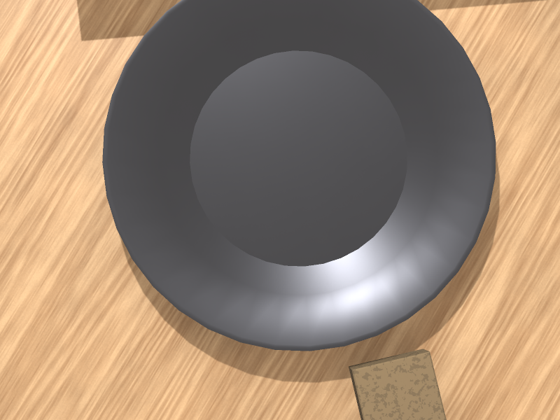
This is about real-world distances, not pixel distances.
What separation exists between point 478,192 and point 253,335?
14.9cm

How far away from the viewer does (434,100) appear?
1.790 ft

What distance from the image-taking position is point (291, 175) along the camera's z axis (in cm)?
55.0

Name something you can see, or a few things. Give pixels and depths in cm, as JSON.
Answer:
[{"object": "plate", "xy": [299, 165], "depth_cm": 55.1}]

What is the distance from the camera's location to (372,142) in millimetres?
552

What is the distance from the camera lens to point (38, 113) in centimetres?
55.7

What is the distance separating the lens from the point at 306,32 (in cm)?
55.4

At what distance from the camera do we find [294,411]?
21.36 inches

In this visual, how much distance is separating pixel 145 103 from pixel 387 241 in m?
0.160

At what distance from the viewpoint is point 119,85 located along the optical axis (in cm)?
53.5

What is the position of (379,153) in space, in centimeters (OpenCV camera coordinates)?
(5.8, -3.3, 55.1)

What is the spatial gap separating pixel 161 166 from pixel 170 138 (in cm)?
1.7

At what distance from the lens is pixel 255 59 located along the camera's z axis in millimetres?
556

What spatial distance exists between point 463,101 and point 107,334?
24.4 centimetres

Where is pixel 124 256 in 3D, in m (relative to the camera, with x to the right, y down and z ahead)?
(-0.090, 0.027, 0.550)
